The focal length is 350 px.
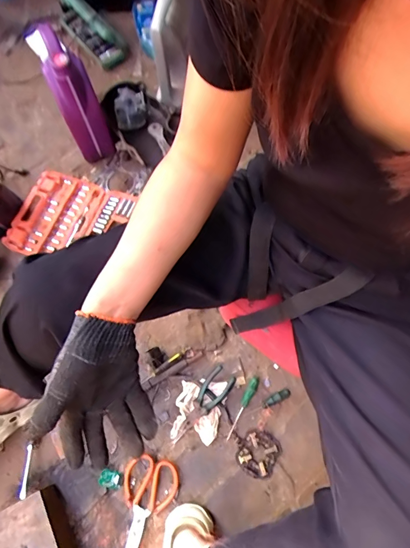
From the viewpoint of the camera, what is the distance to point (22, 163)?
97.8 cm

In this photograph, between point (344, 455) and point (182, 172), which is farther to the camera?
point (344, 455)

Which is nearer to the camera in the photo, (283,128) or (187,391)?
(283,128)

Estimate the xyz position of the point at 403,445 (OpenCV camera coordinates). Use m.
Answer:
(0.242, 0.208, 0.430)

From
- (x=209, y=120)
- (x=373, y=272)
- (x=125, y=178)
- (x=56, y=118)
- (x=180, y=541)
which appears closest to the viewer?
(x=209, y=120)

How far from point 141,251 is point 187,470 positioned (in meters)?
0.564

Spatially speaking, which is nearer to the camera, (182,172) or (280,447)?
(182,172)

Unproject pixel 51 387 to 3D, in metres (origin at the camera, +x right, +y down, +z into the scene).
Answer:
(-0.141, 0.104, 0.323)

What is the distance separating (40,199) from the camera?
35.95 inches

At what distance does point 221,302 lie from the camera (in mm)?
550

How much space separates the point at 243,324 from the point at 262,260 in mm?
175

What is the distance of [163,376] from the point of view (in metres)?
0.786

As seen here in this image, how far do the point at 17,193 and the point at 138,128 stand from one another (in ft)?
1.248

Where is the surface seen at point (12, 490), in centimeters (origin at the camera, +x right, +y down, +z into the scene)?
(-39.0, 43.7, 71.4)

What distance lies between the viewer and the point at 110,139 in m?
1.013

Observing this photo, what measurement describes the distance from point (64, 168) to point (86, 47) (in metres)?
0.469

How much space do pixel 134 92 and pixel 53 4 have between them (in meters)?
0.583

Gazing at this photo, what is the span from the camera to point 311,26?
0.669 ft

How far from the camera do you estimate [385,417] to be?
1.476 feet

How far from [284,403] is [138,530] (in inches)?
15.07

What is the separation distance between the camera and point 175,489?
0.716 metres

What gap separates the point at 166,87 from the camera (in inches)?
39.47

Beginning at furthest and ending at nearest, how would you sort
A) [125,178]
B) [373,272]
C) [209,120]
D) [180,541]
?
[125,178] > [180,541] > [373,272] > [209,120]
